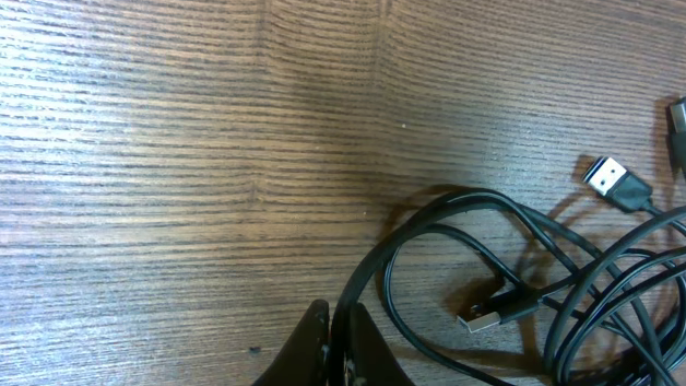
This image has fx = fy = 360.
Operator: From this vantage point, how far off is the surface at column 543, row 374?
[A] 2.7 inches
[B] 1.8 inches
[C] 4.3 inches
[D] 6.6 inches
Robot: [D] 6.6 inches
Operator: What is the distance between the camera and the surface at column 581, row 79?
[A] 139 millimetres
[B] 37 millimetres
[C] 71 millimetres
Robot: [A] 139 millimetres
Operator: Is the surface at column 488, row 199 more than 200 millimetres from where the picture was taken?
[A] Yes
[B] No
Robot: [B] No
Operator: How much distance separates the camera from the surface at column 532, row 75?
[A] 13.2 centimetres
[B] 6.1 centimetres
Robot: [A] 13.2 centimetres
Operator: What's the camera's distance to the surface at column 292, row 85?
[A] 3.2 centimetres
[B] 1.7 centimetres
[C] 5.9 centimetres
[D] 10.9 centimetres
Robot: [D] 10.9 centimetres
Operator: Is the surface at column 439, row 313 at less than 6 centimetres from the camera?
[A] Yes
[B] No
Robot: [B] No
